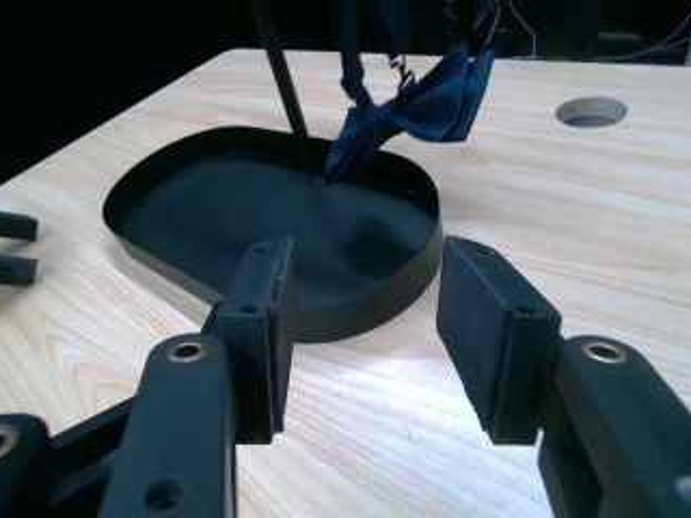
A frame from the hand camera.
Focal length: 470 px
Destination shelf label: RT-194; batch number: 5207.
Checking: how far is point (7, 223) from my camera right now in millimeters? around 405 millimeters
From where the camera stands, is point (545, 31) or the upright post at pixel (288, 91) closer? the upright post at pixel (288, 91)
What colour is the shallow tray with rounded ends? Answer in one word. Black
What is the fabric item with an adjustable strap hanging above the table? A bow tie
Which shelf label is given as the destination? The destination shelf label is RT-194.
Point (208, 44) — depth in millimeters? around 1298 millimeters
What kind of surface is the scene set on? A light wood-grain tabletop
